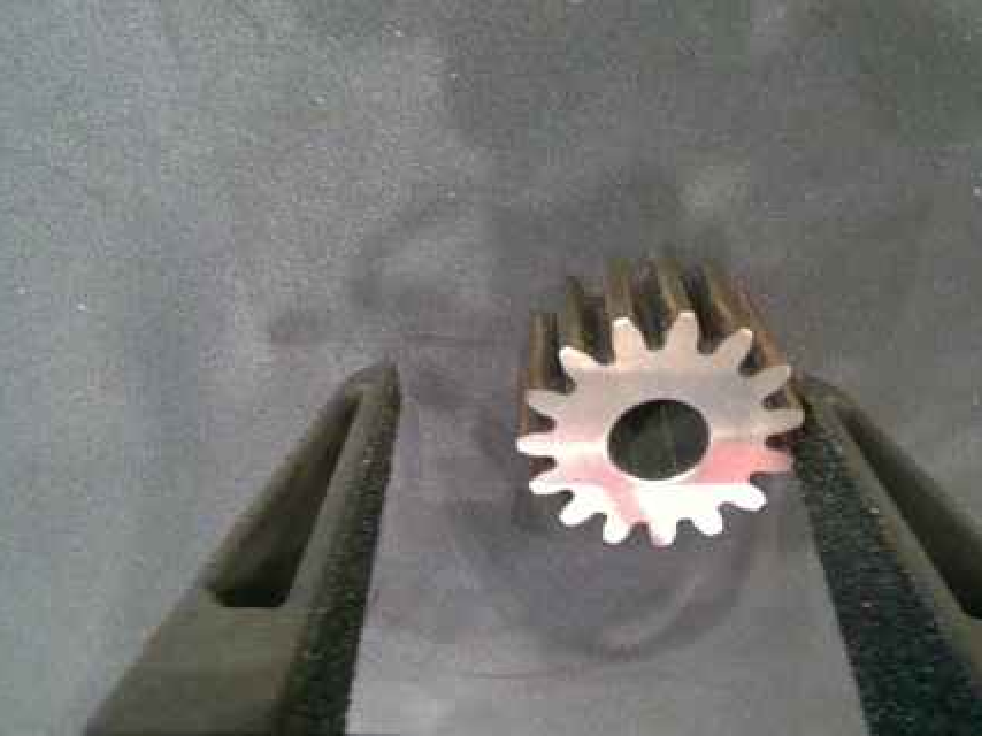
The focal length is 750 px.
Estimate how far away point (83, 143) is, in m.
0.11
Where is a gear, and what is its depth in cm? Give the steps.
Pixel: (658, 403)
Endpoints: (518, 442), (784, 359)
Size in pixels = √((784 - 518)² + (442 - 359)²) = 279 px
Real size ≈ 3.9 cm
Distance = focal length × real size / size in pixels = 750 × 3.9 / 279 = 10.5 cm
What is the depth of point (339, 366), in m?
0.13
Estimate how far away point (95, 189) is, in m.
0.12
